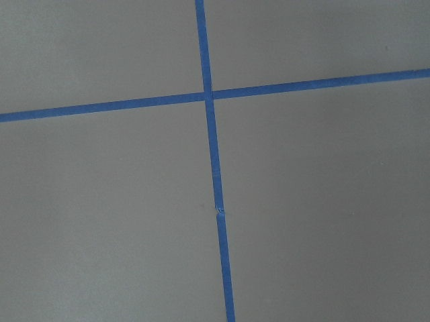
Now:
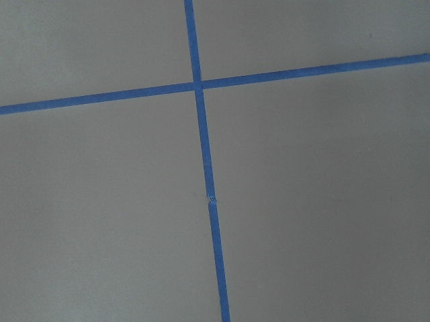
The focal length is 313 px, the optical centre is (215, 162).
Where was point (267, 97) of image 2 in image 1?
[279, 109]
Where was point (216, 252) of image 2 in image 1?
[223, 265]
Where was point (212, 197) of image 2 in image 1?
[221, 209]
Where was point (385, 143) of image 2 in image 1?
[398, 158]
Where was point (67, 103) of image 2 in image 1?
[75, 111]
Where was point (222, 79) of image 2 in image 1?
[233, 89]
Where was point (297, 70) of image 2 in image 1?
[310, 81]
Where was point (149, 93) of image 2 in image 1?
[159, 102]
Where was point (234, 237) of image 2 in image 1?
[242, 249]
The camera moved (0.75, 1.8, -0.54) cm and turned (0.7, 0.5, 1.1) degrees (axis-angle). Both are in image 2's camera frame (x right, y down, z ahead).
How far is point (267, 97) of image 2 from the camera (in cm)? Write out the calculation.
In image 1: (279, 109)
Lens distortion: small
Corrected for the turn = (279, 109) rotated by (-0.7, -0.5, -1.1) degrees = (275, 112)
Shift in y = 112 - 97 = 15 px
Pixels from centre = 112 - 162 = -50 px
Depth = (focal length * move down - pixels from centre * move ahead) / shift = (313 * 1.8 - (-50) * (-0.54)) / 15 = (563.4 - 27) / 15 = 536.4 / 15 = 35.8 cm
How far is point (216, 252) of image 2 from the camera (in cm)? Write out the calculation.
In image 1: (223, 265)
Lens distortion: small
Corrected for the turn = (223, 265) rotated by (-0.7, -0.5, -1.1) degrees = (222, 269)
Shift in y = 269 - 252 = 17 px
Pixels from centre = 269 - 162 = 107 px
Depth = (focal length * move down - pixels from centre * move ahead) / shift = (313 * 1.8 - 107 * (-0.54)) / 17 = (563.4 - (-57.78)) / 17 = 621.18 / 17 = 36.5 cm
